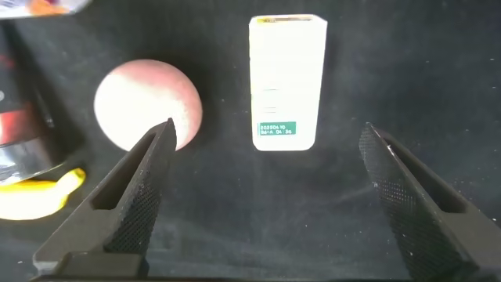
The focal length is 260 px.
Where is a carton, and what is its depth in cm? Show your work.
Location: (286, 70)
Opposite edges: (250, 82), (321, 82)
Size in the image = 321 - 250 = 71 px
Actual size: about 4.0 cm
Depth = focal length * actual size / size in the image = 260 * 4.0 / 71 = 14.6 cm
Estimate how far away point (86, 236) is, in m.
0.07
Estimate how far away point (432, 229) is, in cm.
7.5
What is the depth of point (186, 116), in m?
0.17
